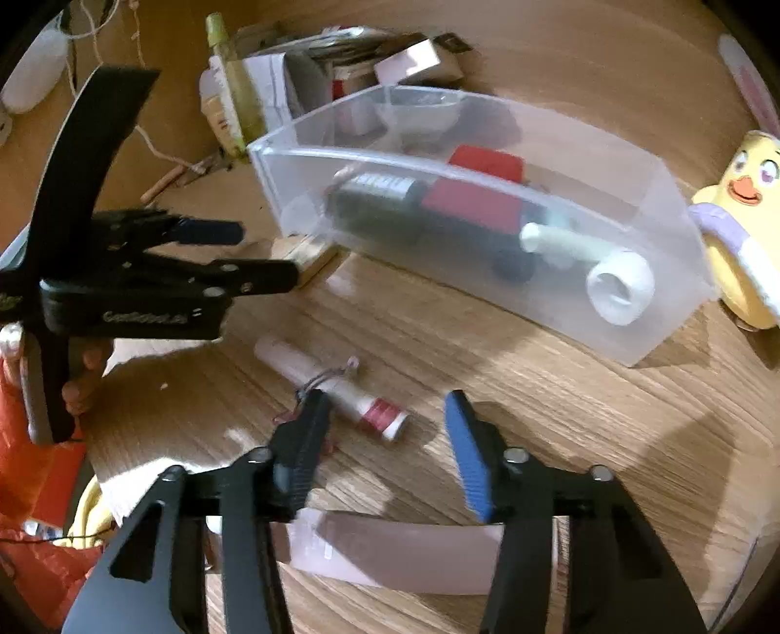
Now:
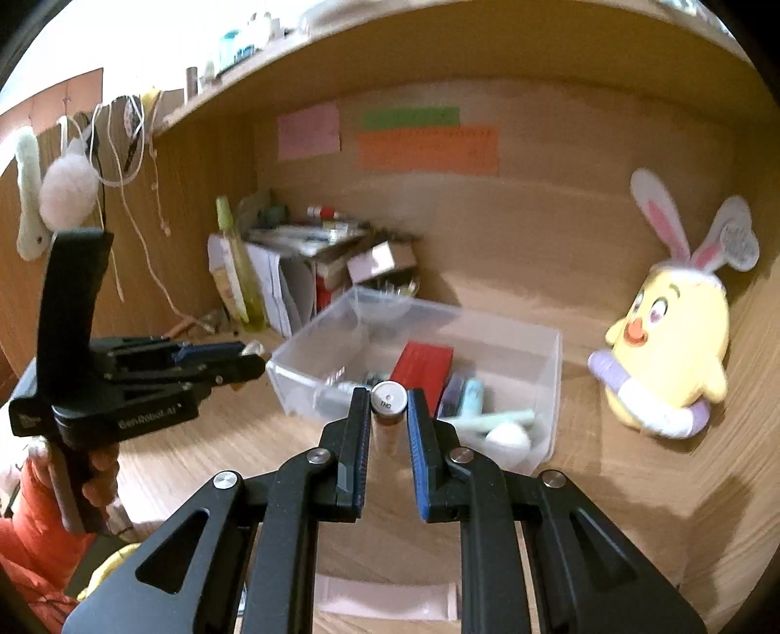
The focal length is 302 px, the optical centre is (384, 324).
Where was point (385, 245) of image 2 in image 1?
[426, 43]
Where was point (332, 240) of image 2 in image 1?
[354, 35]
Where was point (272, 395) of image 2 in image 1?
[265, 213]
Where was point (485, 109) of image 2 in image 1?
out of view
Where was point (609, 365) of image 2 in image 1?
[723, 216]
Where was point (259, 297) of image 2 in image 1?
[260, 120]
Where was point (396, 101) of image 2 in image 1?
out of view
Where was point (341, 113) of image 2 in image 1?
out of view
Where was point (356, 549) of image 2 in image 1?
[388, 451]
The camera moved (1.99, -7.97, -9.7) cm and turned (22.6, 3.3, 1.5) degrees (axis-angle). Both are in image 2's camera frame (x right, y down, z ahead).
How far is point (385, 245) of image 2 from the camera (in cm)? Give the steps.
In image 1: (426, 43)
Lens distortion: too large to triangulate
Depth by eye ≈ 38.9 cm
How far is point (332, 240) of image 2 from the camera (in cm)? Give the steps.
In image 1: (354, 35)
Lens distortion: too large to triangulate
Depth by eye ≈ 38.2 cm
